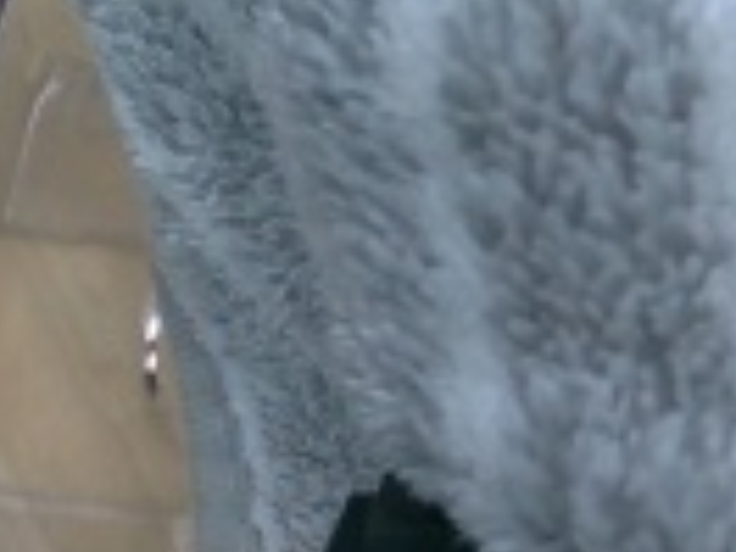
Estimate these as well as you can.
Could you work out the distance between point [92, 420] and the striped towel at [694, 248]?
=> 20.4cm
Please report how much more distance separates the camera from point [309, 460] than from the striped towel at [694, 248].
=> 4.7cm
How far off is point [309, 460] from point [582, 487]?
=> 4.7cm
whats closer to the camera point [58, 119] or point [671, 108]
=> Point [671, 108]
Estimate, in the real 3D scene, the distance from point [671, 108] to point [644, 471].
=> 2.1cm
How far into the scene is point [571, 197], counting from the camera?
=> 7.0cm
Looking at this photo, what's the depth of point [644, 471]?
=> 7.0cm
